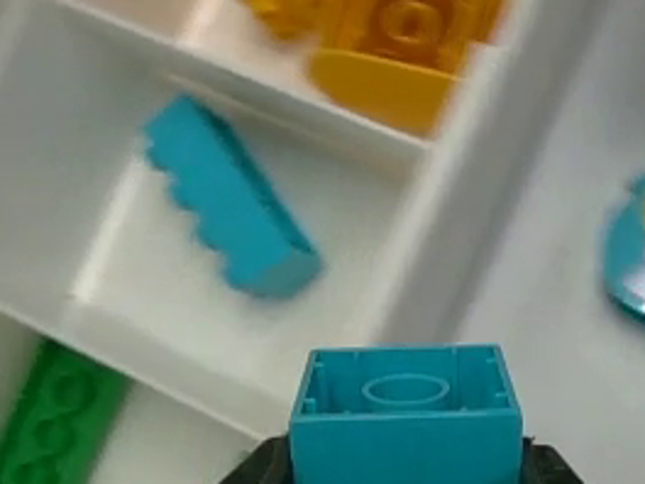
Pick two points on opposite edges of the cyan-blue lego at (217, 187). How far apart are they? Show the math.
Physical size ≈ 6.9 cm
Edges: (163, 107), (290, 293)
Size in pixels = √((290 − 163)² + (293 − 107)²) = 225 px
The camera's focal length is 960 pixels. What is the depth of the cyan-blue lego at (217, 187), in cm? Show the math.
Depth = focal length × physical size ÷ size in pixels = 960 × 6.9 ÷ 225 = 29.4 cm
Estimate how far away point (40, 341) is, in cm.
32.4
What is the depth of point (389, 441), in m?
0.130
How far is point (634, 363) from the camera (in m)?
0.301
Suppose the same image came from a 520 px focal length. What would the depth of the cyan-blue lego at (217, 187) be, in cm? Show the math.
Depth = focal length × physical size ÷ size in pixels = 520 × 6.9 ÷ 225 = 15.9 cm
